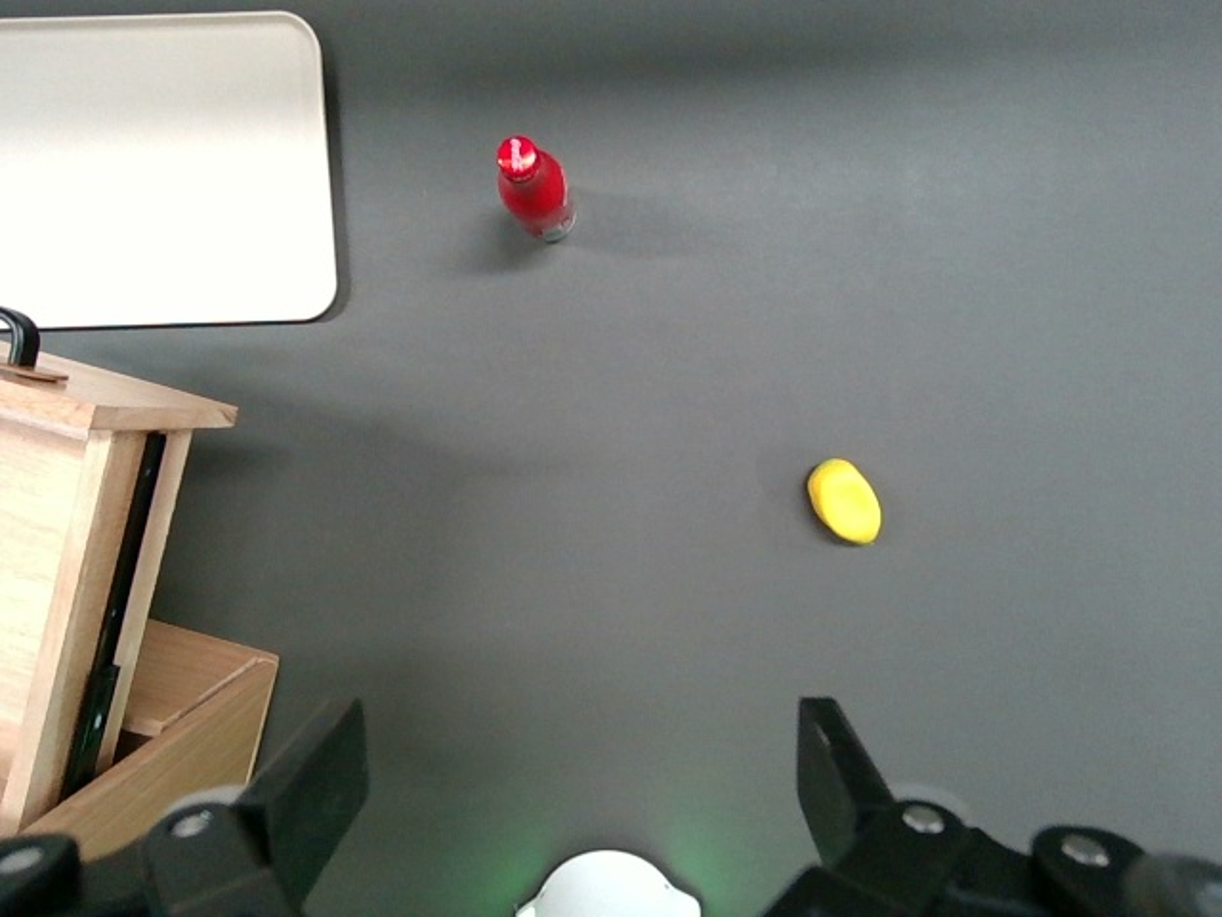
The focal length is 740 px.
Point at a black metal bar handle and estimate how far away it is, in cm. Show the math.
Location: (23, 354)
Opposite edges: (17, 311), (27, 367)
Size in pixels = sqrt((27 - 17)^2 + (367 - 311)^2) = 57 px
Actual size: about 3.4 cm
Distance = focal length * actual size / size in pixels = 740 * 3.4 / 57 = 44.1 cm
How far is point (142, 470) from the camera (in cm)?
48.6
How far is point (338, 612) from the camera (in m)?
0.717
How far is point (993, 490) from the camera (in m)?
0.713
